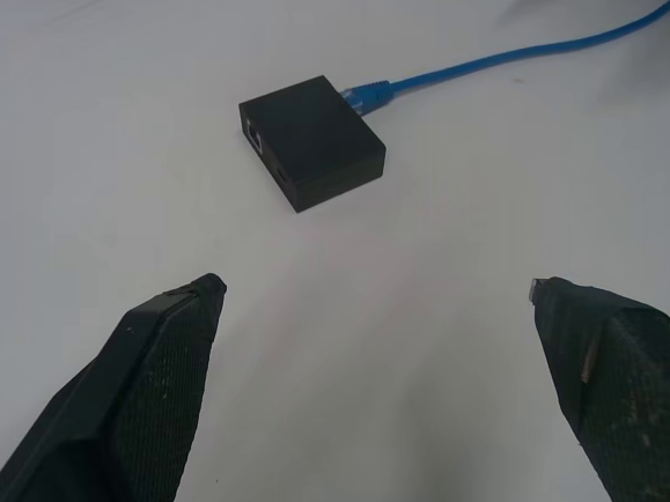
Seen from the camera, point [599, 64] lies at a depth of 250 mm.
Point [354, 441] has a depth from the camera of 141 mm.
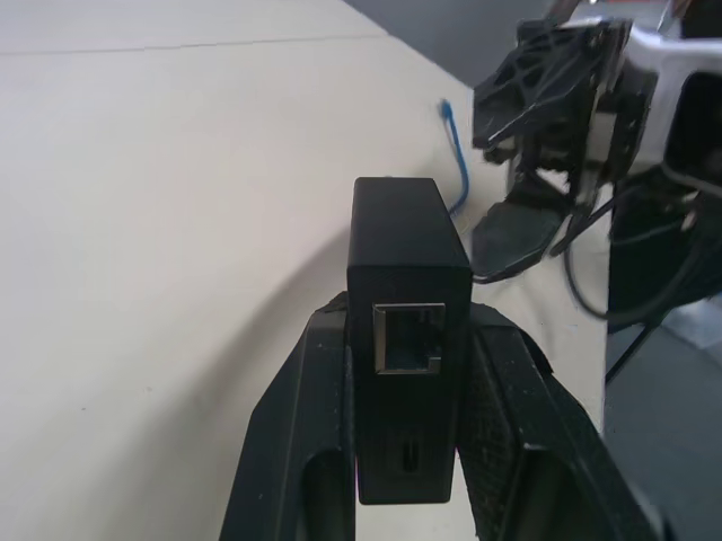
Seen from the camera, point [633, 32] lies at a depth of 159 mm.
Point [634, 100] has a depth from the camera of 158 mm.
